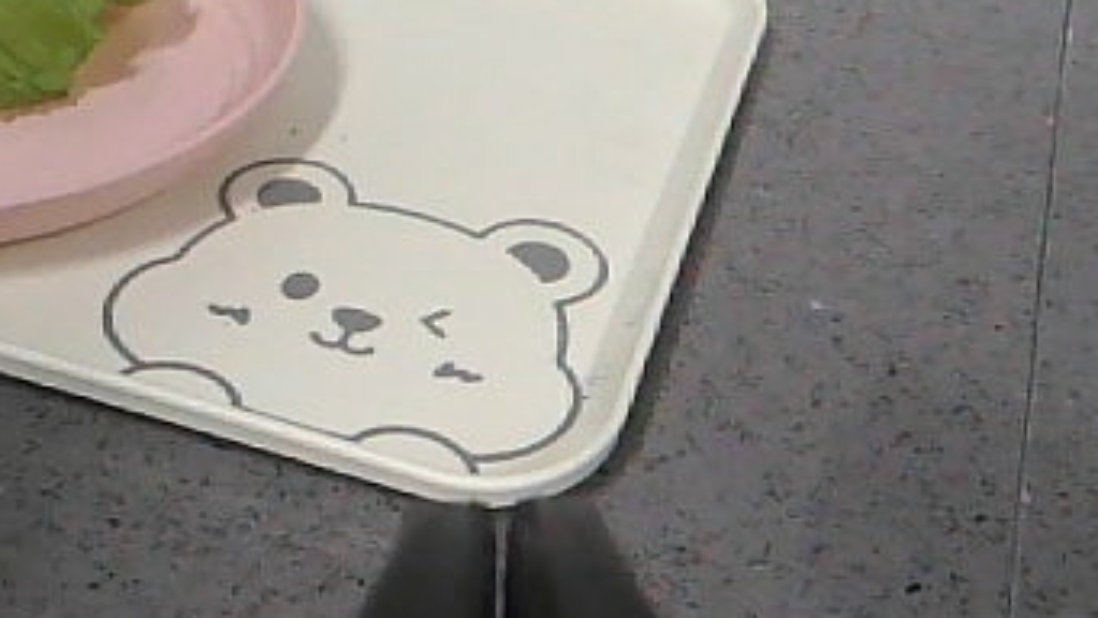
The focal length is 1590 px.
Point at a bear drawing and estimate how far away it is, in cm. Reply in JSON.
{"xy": [381, 326], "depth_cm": 38.7}
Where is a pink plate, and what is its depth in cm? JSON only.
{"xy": [188, 62], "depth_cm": 46.6}
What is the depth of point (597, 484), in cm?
35.5
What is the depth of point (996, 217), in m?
0.463
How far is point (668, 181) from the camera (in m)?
0.452
